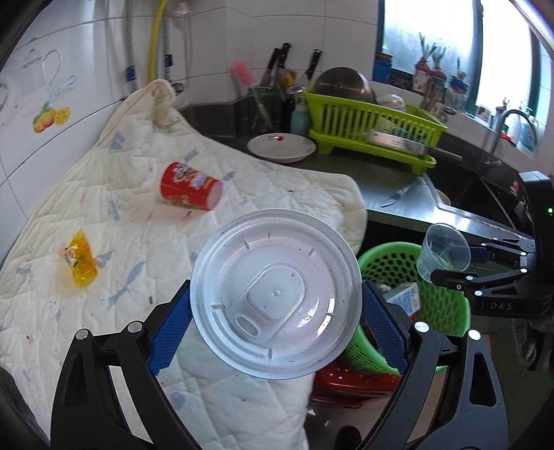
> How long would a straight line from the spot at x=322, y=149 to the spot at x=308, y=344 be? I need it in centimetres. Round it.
57 cm.
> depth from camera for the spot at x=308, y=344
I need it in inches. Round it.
4 in.
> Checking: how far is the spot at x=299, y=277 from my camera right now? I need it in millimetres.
117 mm.
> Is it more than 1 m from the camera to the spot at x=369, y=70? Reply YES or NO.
NO.
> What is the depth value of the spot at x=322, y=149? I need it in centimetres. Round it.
58 cm.
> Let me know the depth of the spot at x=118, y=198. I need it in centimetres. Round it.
35 cm.
